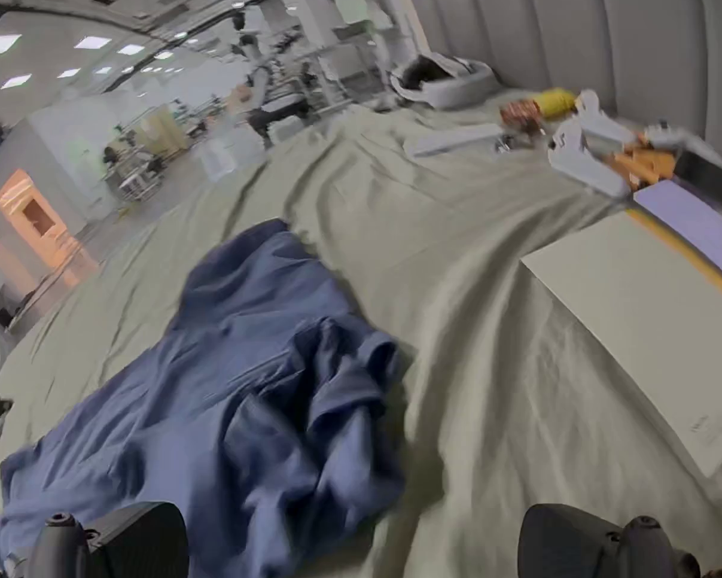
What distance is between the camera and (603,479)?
130 millimetres

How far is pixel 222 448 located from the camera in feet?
0.590

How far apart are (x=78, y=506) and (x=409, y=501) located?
0.286m

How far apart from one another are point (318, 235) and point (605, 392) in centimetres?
33.0

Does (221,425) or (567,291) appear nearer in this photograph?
(221,425)

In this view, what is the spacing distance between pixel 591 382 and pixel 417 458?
4.66 inches

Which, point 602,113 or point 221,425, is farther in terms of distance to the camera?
point 602,113

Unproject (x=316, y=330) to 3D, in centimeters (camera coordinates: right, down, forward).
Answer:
(-3.2, 2.9, 23.9)

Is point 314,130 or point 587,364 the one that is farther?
point 314,130

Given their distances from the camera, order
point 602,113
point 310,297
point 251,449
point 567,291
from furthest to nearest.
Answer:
1. point 602,113
2. point 310,297
3. point 567,291
4. point 251,449

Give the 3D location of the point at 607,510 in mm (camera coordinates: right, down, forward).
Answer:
(129, 105, 118)

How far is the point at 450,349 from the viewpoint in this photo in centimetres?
22.2

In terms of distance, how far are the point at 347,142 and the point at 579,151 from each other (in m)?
0.440

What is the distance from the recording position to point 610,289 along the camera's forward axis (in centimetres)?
21.4

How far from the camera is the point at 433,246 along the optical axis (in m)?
0.313

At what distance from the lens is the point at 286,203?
0.511m

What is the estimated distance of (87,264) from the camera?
380.6 cm

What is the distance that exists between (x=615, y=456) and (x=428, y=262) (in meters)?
0.212

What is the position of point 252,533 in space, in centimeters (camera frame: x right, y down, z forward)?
(-6.2, 13.5, 15.0)

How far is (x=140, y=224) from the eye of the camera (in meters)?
3.633

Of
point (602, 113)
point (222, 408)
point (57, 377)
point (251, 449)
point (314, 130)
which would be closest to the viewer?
point (251, 449)

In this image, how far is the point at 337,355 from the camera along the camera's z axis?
0.738 ft

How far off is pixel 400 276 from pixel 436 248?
4.6 cm
